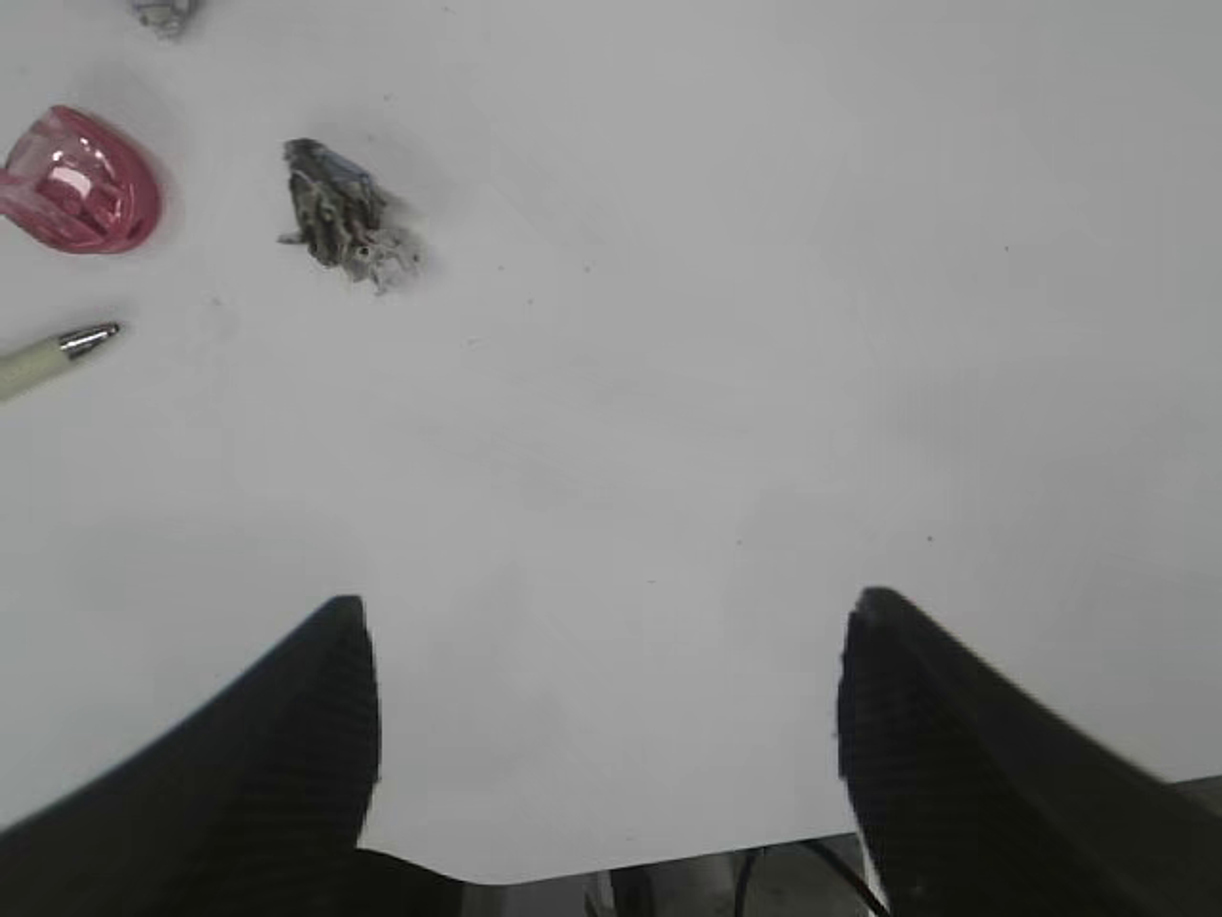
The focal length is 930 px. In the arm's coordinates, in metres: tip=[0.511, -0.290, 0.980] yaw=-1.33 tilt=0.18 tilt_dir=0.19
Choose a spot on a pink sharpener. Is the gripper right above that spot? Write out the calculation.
Pink sharpener: pixel (79, 186)
Going straight down, the gripper lands at: (588, 356)
Error right in the image ≈ -0.149 m
Error up in the image ≈ 0.052 m
Image right, in the arm's axes = (cos(yaw), sin(yaw)) = (cos(-1.33), sin(-1.33)) = (0.238, -0.971)
Image up, in the arm's axes = (-sin(yaw), cos(yaw)) = (0.971, 0.238)
Move = error right * image right + error up * image up = -0.149 * (0.238, -0.971) + 0.052 * (0.971, 0.238) = (0.015, 0.157) m
Goal = tip + move = (0.511, -0.290) + (0.015, 0.157) = (0.526, -0.133) m
Length of the move = sqrt(0.015^2 + 0.157^2) = 0.158 m
Lined up (within 0.02 m)? 0.158 >= 0.02, so no
